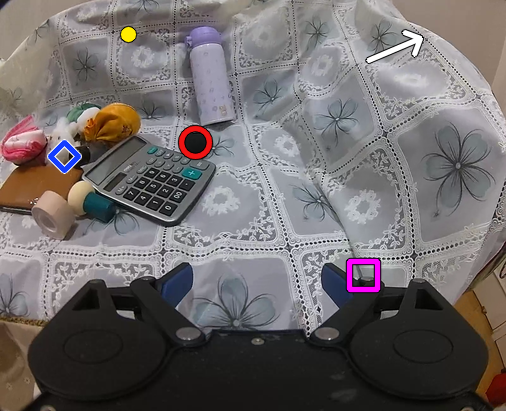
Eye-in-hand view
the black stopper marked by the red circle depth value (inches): 12.2
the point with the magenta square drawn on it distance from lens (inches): 8.5
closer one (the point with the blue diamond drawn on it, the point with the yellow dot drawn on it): point with the blue diamond drawn on it
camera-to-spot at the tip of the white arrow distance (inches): 8.0
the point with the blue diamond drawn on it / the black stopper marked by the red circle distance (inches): 7.8
